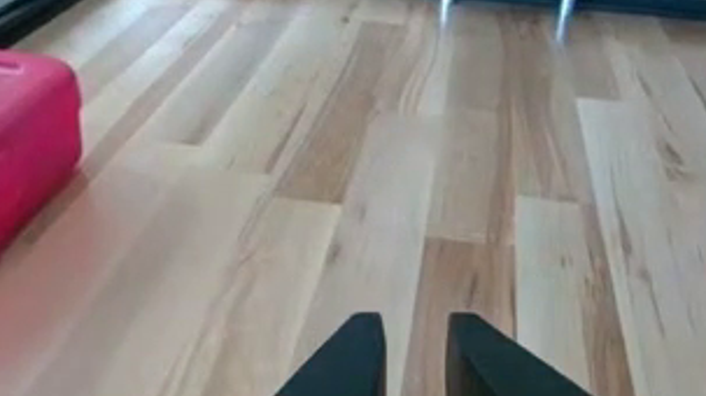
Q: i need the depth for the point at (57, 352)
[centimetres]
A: 29.1
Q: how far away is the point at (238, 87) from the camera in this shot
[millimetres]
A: 515
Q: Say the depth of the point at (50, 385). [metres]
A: 0.277
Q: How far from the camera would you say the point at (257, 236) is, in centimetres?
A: 36.5
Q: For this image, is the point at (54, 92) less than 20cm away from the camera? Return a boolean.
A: false
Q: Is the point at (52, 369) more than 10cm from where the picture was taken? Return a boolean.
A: true
